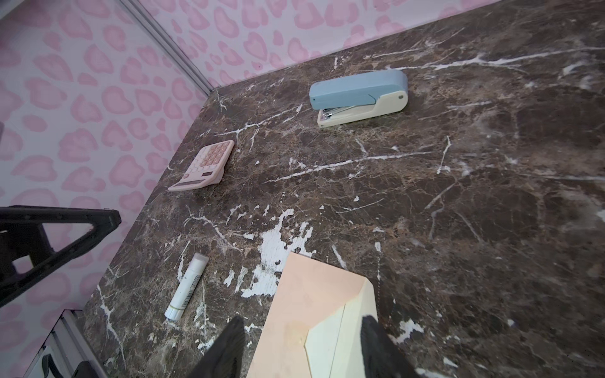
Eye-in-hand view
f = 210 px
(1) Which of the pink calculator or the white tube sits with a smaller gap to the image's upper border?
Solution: the pink calculator
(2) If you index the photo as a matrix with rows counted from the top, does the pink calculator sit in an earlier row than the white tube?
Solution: yes
